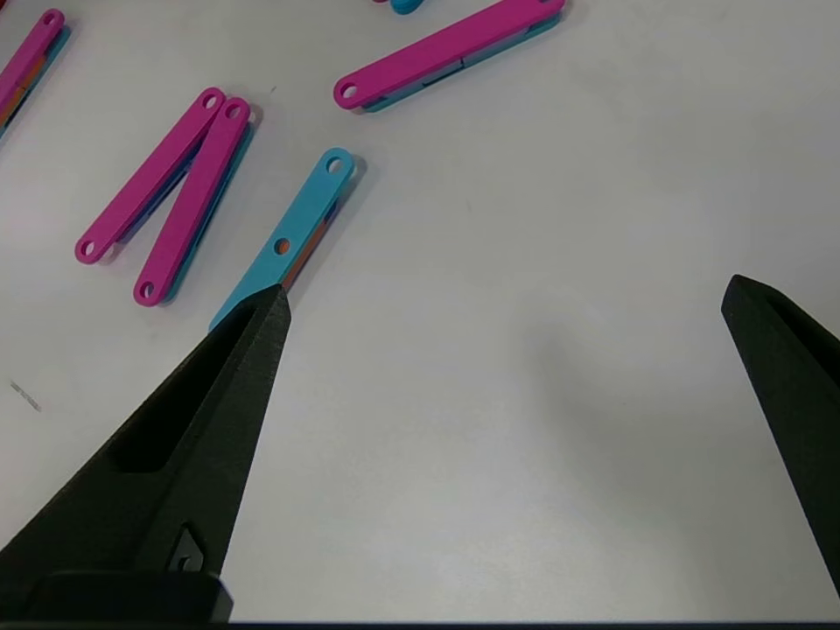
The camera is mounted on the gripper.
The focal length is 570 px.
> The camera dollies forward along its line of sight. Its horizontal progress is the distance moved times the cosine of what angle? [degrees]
approximately 64 degrees
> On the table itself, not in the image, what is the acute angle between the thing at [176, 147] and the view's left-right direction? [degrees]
approximately 46 degrees
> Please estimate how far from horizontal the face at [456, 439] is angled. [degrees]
approximately 0 degrees
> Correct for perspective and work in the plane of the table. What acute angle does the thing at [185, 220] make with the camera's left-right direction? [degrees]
approximately 66 degrees
